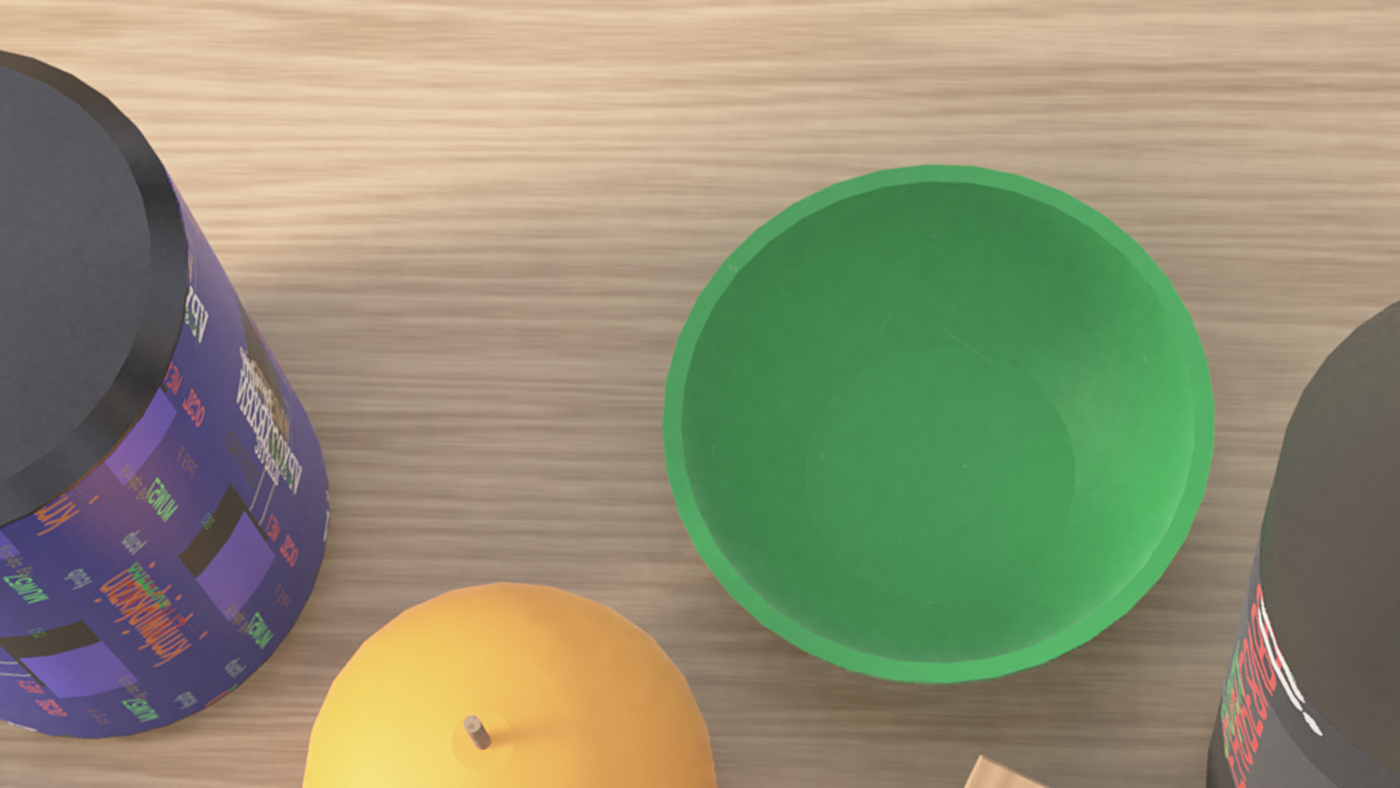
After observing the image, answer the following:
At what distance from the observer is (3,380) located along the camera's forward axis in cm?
43.9

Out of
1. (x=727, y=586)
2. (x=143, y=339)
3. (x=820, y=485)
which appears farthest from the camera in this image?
(x=820, y=485)

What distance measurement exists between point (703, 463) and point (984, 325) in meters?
0.06

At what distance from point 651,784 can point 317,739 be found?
51 millimetres

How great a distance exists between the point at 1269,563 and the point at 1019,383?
14.3cm

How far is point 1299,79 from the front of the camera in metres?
0.56

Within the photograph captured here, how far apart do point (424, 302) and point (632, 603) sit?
65 millimetres

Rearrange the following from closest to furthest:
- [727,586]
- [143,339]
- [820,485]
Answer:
[143,339]
[727,586]
[820,485]

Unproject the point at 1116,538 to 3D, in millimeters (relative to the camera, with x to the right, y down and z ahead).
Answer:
(66, 23, 521)

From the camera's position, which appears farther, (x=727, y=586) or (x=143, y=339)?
(x=727, y=586)

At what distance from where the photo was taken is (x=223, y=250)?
0.56 meters

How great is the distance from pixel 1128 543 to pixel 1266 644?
0.10 meters

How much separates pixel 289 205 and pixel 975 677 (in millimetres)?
153

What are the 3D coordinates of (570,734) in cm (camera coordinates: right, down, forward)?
(-1.9, 4.9, 47.2)

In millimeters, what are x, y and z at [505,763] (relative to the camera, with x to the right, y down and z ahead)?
(-28, 53, 469)

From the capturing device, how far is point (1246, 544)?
53.1 centimetres

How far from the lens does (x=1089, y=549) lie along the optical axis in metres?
0.52

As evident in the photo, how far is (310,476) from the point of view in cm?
52.7

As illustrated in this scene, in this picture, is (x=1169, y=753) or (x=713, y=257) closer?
(x=1169, y=753)

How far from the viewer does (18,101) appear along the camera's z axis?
1.488ft

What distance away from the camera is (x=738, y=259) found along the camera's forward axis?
522 millimetres

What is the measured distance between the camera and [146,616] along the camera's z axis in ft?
1.60

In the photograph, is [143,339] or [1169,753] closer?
[143,339]
